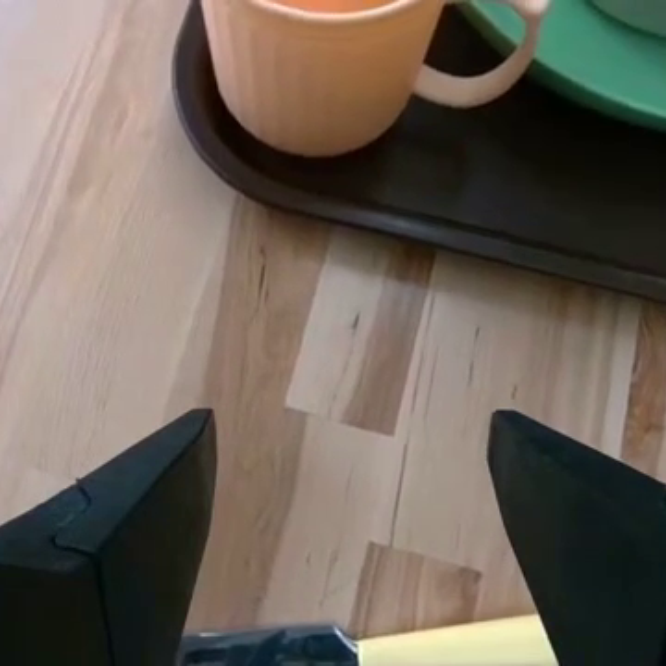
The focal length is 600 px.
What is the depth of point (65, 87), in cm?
26.5
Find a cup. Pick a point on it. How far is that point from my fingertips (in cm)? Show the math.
Where the fingertips would meet: pixel (364, 442), depth: about 11.0 cm
Cup: pixel (322, 71), depth: about 19.2 cm
Ahead = object depth - fingertip depth = 19.2 - 11.0 = 8.2 cm
Right of the fingertips: about -0.5 cm
Down from the fingertips: about -10.5 cm
Total distance = sqrt(ahead^2 + right^2 + down^2) = sqrt(8.2^2 + (-0.5)^2 + (-10.5)^2) = 13.3 cm
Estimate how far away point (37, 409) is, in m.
0.232
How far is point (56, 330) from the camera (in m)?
0.240
